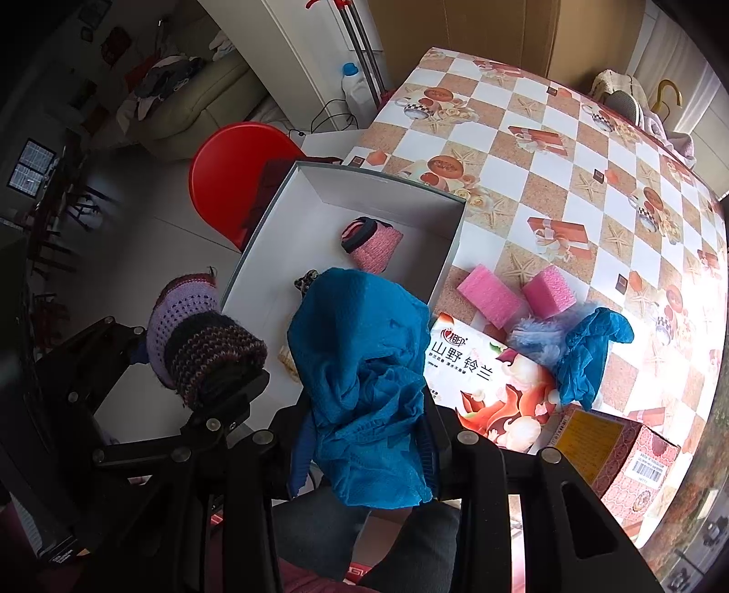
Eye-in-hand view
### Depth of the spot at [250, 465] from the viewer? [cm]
6.2

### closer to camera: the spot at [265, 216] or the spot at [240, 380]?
spot at [240, 380]

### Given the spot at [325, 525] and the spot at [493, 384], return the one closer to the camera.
spot at [493, 384]

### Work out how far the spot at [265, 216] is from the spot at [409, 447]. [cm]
28.2

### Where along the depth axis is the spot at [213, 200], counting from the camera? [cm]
61.1

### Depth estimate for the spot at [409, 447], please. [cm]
10.0

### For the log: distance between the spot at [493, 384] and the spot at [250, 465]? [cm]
23.3

